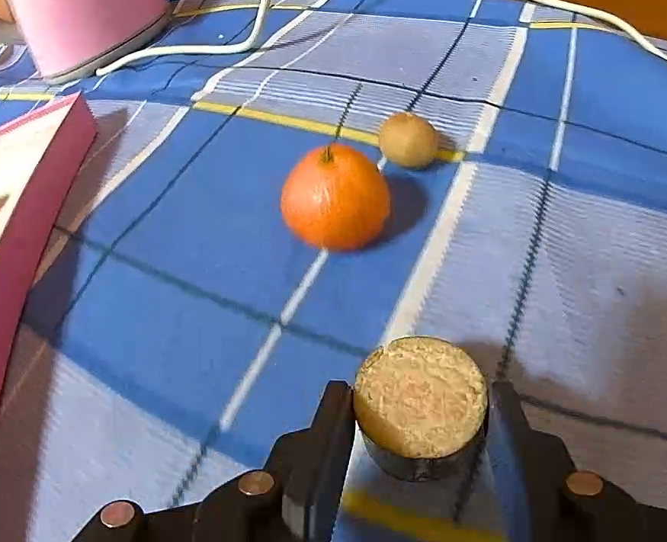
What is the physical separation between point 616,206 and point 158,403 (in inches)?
7.82

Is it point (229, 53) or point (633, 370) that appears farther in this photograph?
point (229, 53)

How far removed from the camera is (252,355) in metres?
0.159

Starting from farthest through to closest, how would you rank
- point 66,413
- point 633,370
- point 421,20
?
point 421,20
point 66,413
point 633,370

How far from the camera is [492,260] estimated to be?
168 mm

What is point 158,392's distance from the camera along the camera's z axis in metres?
0.154

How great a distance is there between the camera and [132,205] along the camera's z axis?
22.0 centimetres

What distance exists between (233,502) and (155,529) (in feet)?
0.057

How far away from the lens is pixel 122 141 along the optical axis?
0.856 feet

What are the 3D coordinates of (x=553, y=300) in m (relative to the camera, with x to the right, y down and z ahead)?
(0.077, 0.011, 0.152)

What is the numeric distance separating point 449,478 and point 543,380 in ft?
0.144

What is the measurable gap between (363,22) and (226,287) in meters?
0.245

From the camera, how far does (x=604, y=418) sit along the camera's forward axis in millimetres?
123

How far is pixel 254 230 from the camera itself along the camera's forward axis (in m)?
0.196

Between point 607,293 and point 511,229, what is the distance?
1.82 inches

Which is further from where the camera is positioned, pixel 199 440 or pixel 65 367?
pixel 65 367

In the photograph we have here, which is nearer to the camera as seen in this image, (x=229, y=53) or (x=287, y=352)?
(x=287, y=352)

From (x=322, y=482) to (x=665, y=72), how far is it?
0.282 meters

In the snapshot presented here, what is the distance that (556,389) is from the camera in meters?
0.132

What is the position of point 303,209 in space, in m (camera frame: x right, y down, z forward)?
(-0.011, -0.022, 0.167)

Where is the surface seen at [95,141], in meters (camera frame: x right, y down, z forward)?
(-0.157, -0.081, 0.268)

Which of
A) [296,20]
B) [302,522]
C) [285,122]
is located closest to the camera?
[302,522]

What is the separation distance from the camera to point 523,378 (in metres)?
0.137
